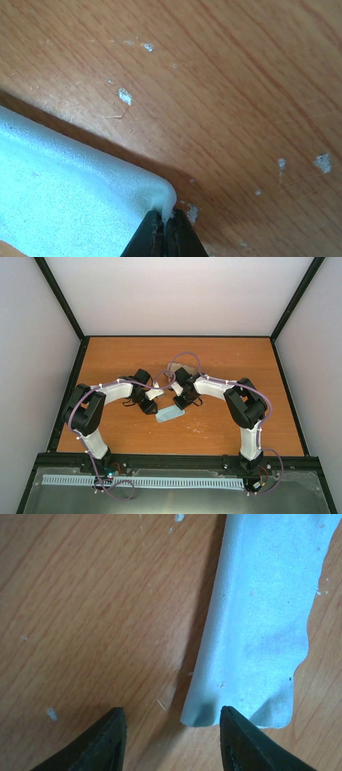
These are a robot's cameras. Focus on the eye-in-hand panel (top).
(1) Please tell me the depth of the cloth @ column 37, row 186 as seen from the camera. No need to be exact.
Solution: Roughly 10 cm.
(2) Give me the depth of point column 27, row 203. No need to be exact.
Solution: Roughly 11 cm.
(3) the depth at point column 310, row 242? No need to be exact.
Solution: Roughly 9 cm.
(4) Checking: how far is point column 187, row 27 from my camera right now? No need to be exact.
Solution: Roughly 8 cm.
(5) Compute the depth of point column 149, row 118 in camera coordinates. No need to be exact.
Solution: Roughly 9 cm.
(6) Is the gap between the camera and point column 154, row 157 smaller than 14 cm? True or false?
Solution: True.
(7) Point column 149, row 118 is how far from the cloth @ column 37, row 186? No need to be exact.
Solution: Roughly 6 cm.
